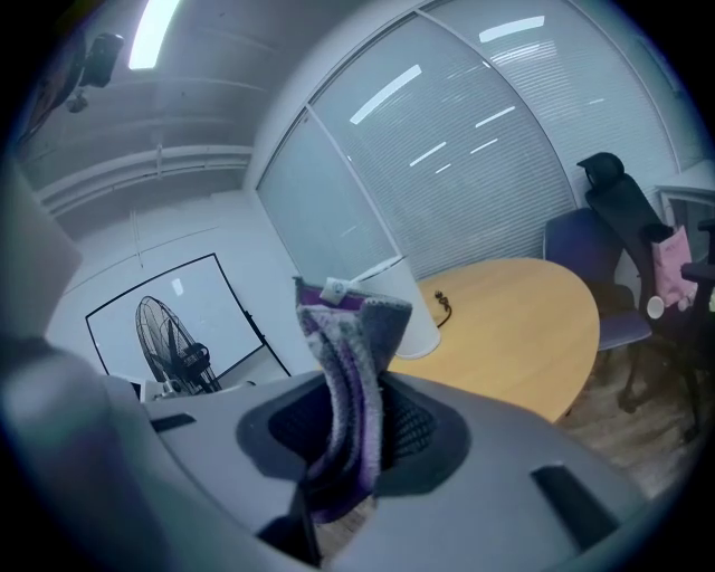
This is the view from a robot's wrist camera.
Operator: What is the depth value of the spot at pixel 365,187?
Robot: 1.042m
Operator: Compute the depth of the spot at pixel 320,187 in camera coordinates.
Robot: 1.214m
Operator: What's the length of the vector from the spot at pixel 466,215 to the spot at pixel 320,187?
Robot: 1.067m
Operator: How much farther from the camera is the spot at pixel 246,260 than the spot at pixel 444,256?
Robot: 0.616m
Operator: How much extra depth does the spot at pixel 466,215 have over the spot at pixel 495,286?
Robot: 0.285m
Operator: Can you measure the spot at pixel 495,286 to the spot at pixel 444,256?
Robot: 0.485m
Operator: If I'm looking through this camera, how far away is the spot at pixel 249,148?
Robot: 1.390m
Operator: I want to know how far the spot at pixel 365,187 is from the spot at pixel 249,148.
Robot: 1.597m
